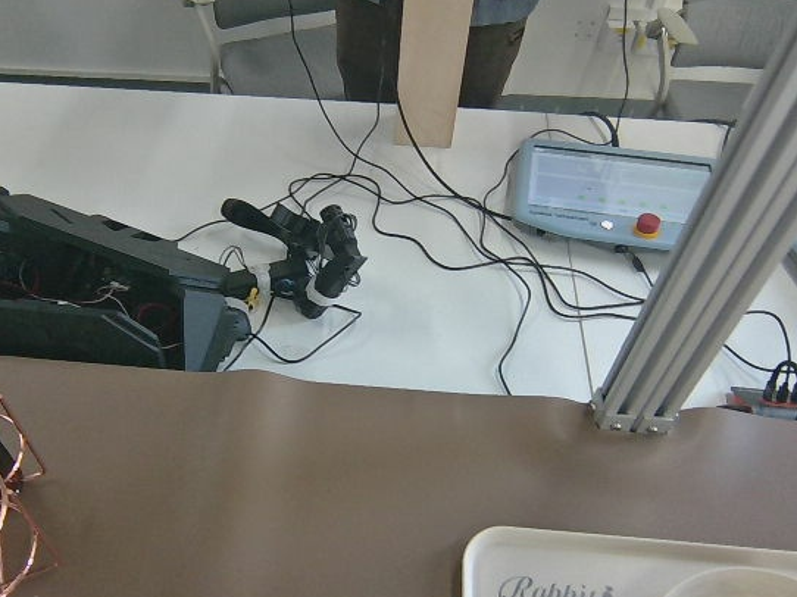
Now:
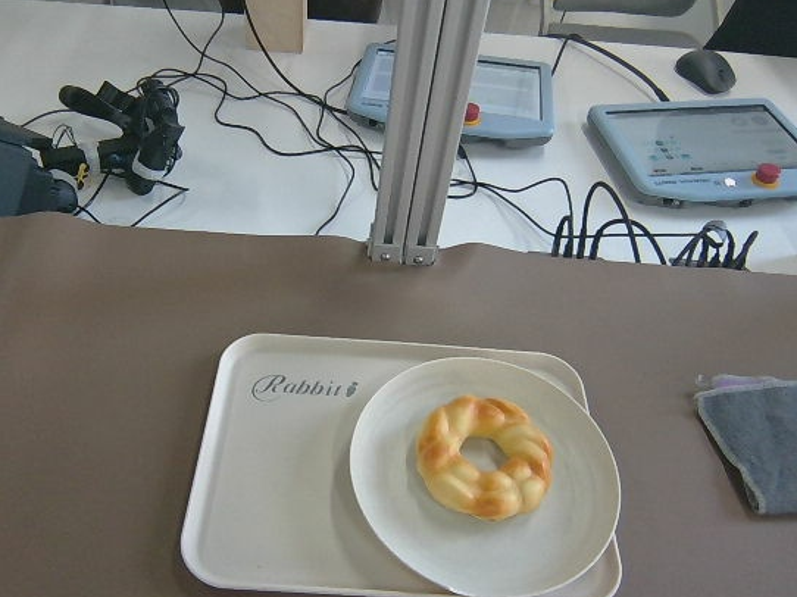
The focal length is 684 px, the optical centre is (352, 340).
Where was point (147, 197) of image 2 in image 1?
[318, 321]
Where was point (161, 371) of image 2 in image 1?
[397, 569]
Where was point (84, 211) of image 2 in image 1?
[256, 338]
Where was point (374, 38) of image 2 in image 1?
[525, 131]
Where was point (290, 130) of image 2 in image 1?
[452, 238]
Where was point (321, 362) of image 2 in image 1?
[567, 560]
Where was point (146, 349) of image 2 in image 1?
[377, 540]
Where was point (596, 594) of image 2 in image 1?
out of view
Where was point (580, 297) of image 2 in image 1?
out of view
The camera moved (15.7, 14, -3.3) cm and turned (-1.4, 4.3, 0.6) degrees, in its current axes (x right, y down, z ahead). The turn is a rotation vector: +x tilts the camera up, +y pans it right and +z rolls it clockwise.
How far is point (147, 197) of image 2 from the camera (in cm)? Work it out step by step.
Match in image 1: (318, 321)
Lens distortion: small
Without the rotation = (318, 321) rotated by (1.4, -4.3, -0.6) degrees = (266, 305)
Parallax in x = 266 − 147 = 119 px
Pixels from centre = 266 − 352 = -86 px
Depth = (focal length × move right − pixels from centre × move ahead) ÷ parallax = (684 × 15.7 − (-86) × (-3.3)) ÷ 119 = (10738.8 − 283.8) ÷ 119 = 10455 ÷ 119 = 87.9 cm
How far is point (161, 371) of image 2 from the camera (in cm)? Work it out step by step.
Match in image 1: (397, 569)
Lens distortion: small
Without the rotation = (397, 569) rotated by (1.4, -4.3, -0.6) degrees = (348, 550)
Parallax in x = 348 − 161 = 187 px
Pixels from centre = 348 − 352 = -4 px
Depth = (focal length × move right − pixels from centre × move ahead) ÷ parallax = (684 × 15.7 − (-4) × (-3.3)) ÷ 187 = (10738.8 − 13.2) ÷ 187 = 10725.6 ÷ 187 = 57.4 cm
